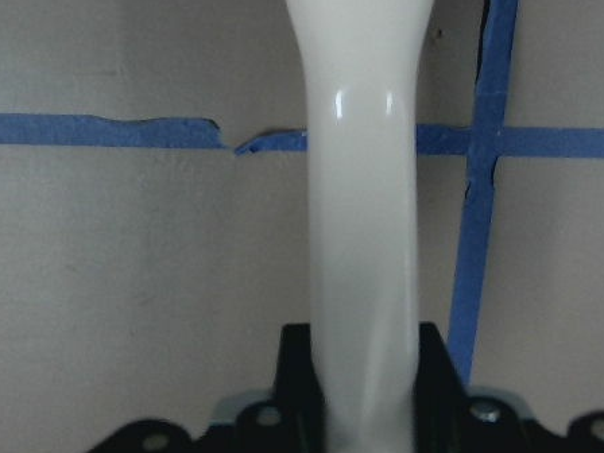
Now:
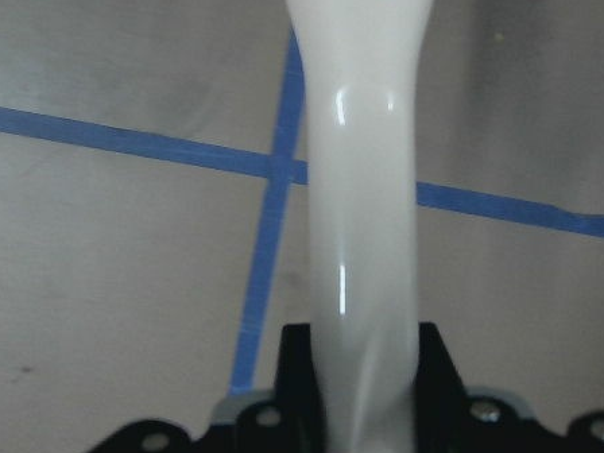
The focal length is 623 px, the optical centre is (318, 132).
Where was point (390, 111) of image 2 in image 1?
moved
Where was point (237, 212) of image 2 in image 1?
out of view
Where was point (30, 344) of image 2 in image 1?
out of view
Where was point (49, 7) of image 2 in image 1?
out of view
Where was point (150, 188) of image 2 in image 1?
out of view
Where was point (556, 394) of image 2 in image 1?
[184, 356]
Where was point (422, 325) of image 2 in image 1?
on the gripper
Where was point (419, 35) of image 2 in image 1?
moved
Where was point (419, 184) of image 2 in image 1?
out of view
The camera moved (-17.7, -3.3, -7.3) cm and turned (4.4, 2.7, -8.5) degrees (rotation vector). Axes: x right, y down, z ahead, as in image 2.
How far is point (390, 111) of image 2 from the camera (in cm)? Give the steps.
Match in image 1: it moved, so can't triangulate
Depth ≈ 13.4 cm
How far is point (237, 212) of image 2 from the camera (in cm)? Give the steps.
Match in image 1: out of view, so can't triangulate
Depth ≈ 25.7 cm
